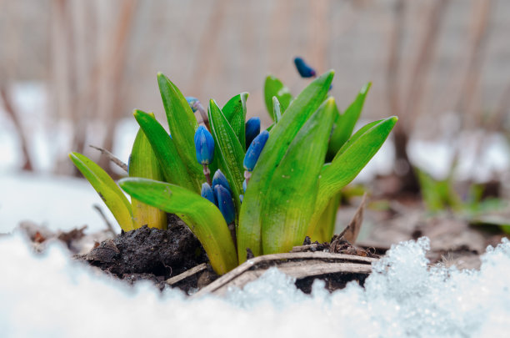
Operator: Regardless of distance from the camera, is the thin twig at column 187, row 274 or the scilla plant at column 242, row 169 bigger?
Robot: The scilla plant.
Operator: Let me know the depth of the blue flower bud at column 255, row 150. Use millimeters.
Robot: 265 millimeters.
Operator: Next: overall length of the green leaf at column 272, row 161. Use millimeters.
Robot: 77 millimeters.
